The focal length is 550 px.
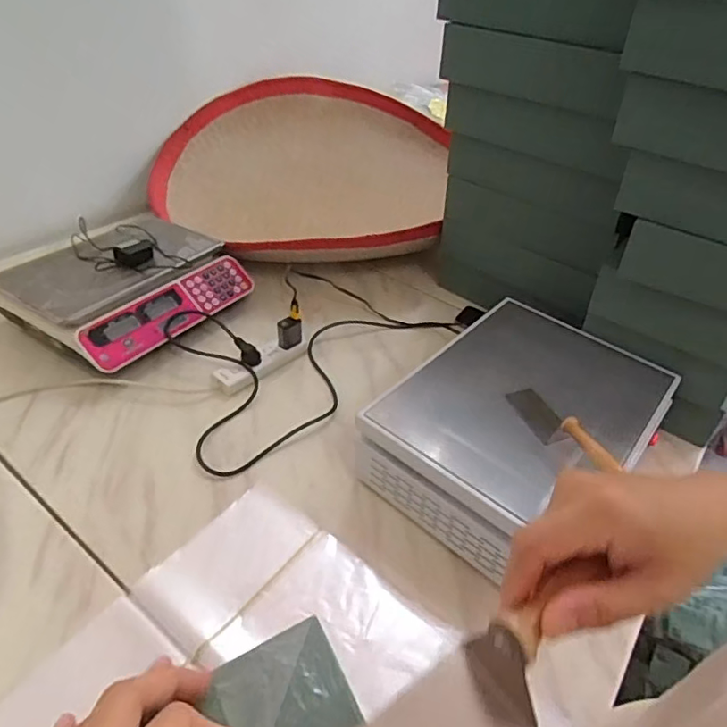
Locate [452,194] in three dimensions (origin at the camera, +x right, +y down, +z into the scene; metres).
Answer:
(0.176, -0.335, 1.047)

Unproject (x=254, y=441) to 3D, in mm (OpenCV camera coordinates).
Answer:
(-163, 115, 859)

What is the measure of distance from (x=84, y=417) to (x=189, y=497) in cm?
22.8

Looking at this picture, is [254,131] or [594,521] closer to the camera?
[594,521]

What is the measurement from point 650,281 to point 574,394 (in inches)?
7.76

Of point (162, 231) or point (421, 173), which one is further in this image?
point (421, 173)

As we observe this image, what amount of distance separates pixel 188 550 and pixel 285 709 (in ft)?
1.60

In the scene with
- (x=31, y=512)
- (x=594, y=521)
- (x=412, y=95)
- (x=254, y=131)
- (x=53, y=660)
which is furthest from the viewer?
(x=412, y=95)

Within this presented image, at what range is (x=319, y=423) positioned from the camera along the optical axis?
884 mm

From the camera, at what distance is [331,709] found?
0.29 m

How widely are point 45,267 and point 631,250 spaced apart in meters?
0.98

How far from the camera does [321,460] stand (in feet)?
2.76

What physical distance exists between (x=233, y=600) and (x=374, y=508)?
8.56 inches

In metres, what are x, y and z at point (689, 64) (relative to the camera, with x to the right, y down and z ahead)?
(0.368, -0.337, 0.569)

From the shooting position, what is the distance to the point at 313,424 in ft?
2.90

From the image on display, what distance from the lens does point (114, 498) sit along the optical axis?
2.595 ft

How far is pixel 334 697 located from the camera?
0.29 m

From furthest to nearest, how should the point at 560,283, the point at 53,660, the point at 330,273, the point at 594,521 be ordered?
the point at 330,273
the point at 560,283
the point at 53,660
the point at 594,521

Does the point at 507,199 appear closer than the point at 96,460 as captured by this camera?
No

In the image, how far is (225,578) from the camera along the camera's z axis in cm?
70.5

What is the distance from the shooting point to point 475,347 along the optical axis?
0.86m

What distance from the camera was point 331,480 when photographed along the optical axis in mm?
826

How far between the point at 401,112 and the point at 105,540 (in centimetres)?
132.7
